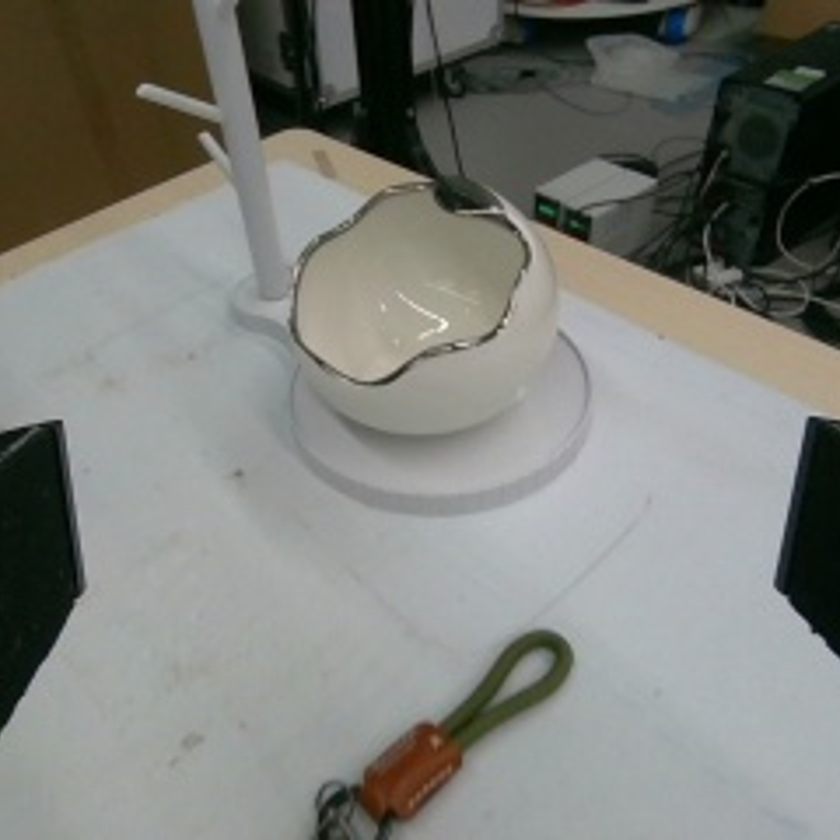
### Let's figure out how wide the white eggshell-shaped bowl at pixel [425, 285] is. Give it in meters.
That'd be about 0.131 metres.

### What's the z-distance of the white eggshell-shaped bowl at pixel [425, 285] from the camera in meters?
0.420 metres or so.

